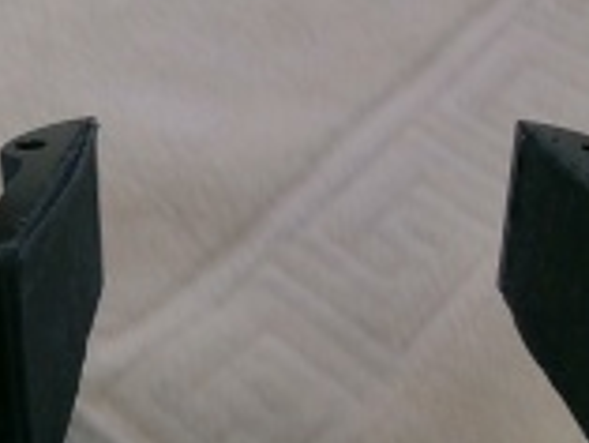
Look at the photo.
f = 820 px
Quick one: depth of point (x=350, y=245)? Answer: Roughly 176 millimeters.
Is it more than 430 millimeters from the camera to point (x=166, y=163)? Answer: Nope.
In terms of distance from the camera, does point (x=20, y=238) exceed point (x=549, y=65)? Answer: Nope.
How distant is point (x=519, y=403) from point (x=549, y=65)? Answer: Roughly 92 millimeters.
